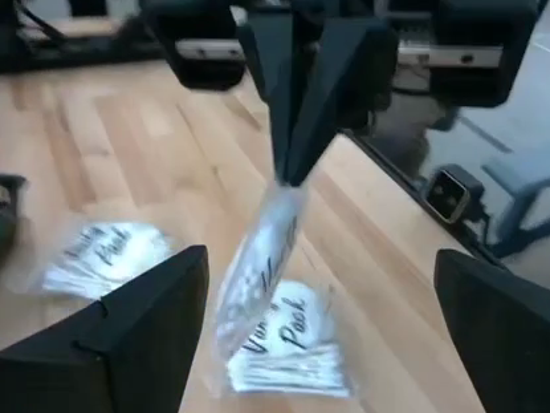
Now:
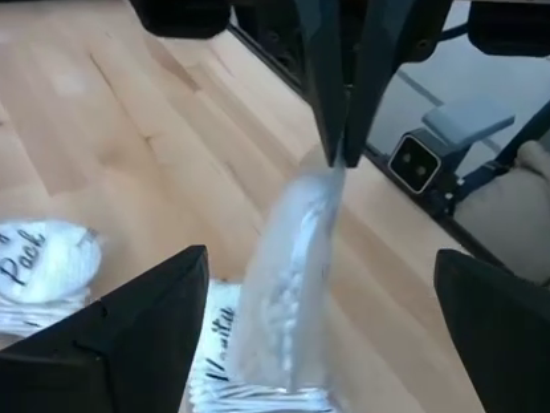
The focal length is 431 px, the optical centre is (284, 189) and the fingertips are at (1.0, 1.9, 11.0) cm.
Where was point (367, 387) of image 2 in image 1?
[379, 377]
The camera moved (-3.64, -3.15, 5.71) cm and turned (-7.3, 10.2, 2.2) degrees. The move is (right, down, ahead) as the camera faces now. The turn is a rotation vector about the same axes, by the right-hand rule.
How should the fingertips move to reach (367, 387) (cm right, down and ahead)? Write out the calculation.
Match in image 1: (379, 377)
Lens distortion: small
Corrected for the turn = (379, 377) rotated by (7.3, -10.2, -2.2) degrees = (304, 309)
Parallax in y = 309 - 387 = -78 px
Pixels from centre = 309 - 189 = 120 px
Depth = (focal length × move down - pixels from centre × move ahead) / parallax = (431 × (-3.15) - 120 × 5.71) / (-78) = (-1357.65 - 685.2) / (-78) = -2042.85 / (-78) = 26.2 cm
Right of the camera = (x - centre x) × depth / focal length = (367 - 284) × 26.2 / 431 = 5.0 cm
Down from the camera = (y - centre y) × depth / focal length = (387 - 189) × 26.2 / 431 = 12.0 cm
Offset = (right, down, depth) - fingertips = (5.0, 12.0, 26.2) - (1.0, 1.9, 11.0) = (4.0, 10.1, 15.2) cm
Would the fingertips close on that exact spot? no
